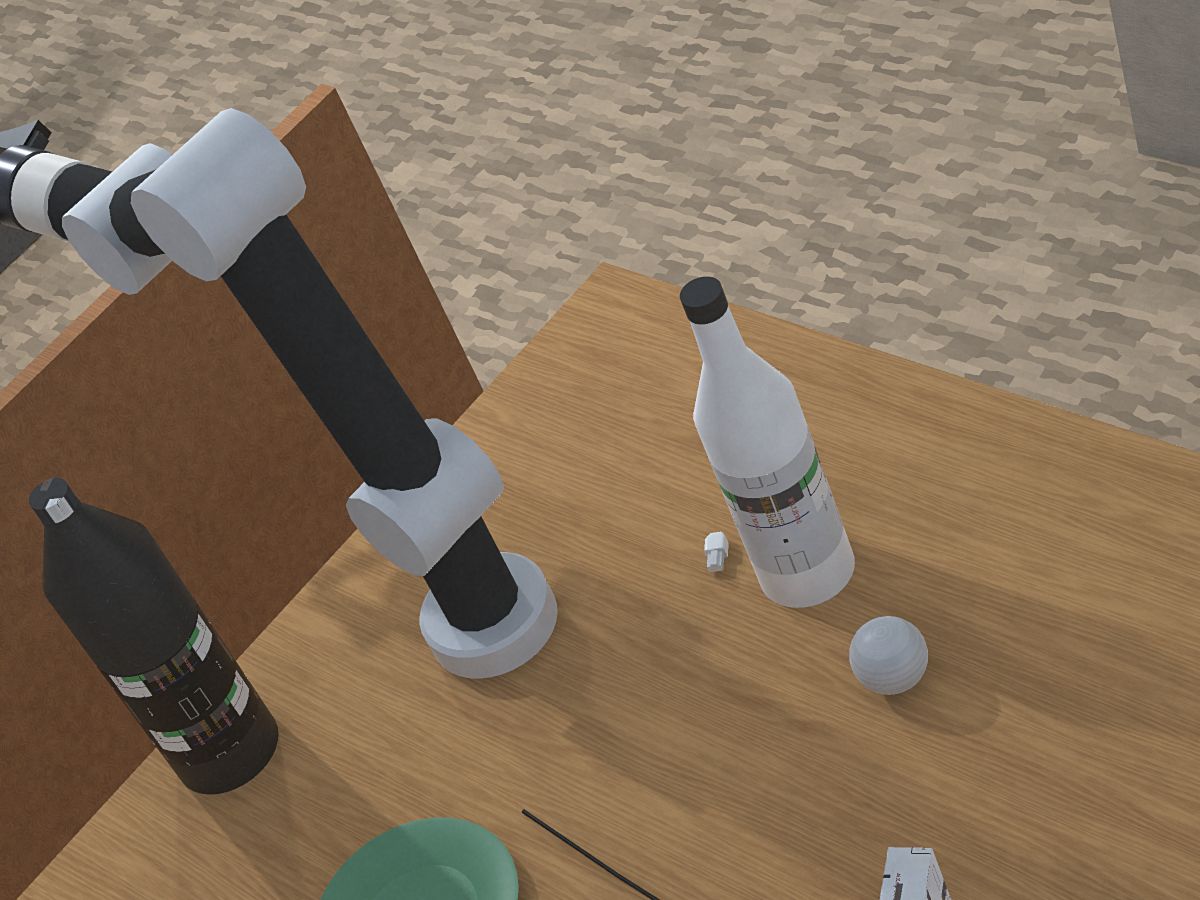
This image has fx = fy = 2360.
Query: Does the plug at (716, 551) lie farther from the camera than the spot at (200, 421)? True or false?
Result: False
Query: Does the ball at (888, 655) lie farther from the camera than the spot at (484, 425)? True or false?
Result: False
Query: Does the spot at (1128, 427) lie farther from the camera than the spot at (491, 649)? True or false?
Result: True
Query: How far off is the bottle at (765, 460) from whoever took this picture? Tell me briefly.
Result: 5.5 feet, roughly.
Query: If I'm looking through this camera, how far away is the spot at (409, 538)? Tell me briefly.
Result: Close to 5.7 feet.
